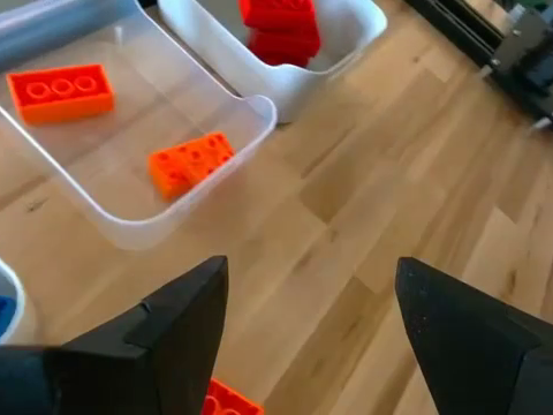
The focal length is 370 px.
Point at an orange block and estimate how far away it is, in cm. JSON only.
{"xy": [60, 93], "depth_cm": 27.3}
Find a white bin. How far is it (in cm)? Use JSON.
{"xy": [204, 21], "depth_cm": 31.9}
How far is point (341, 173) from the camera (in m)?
0.365
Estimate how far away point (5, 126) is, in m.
0.275
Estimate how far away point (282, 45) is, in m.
0.351
